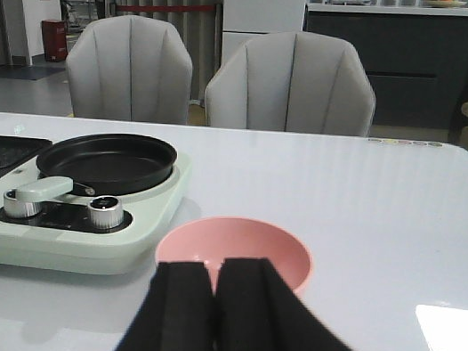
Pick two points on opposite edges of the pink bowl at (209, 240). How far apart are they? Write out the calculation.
Actual size ≈ 13.1 cm
Edge pixels: (157, 249), (310, 256)
Size in the image = sqrt((310 - 157)^2 + (256 - 249)^2) = 153 px
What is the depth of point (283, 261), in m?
0.40
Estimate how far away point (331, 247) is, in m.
0.50
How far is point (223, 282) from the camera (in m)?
0.10
